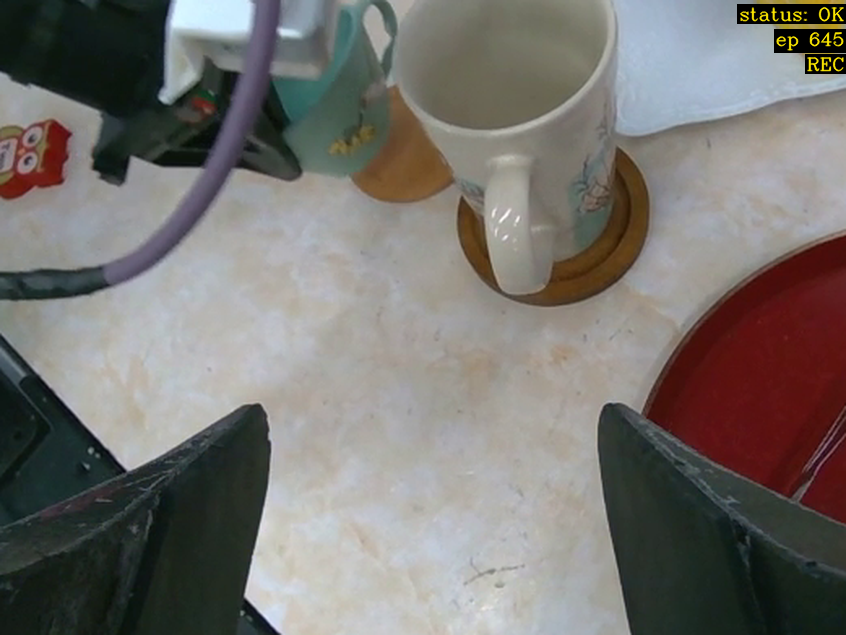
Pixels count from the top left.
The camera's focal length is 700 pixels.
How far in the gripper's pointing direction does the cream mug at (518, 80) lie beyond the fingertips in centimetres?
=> Around 23.0 centimeters.
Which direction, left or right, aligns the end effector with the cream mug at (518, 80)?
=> Right.
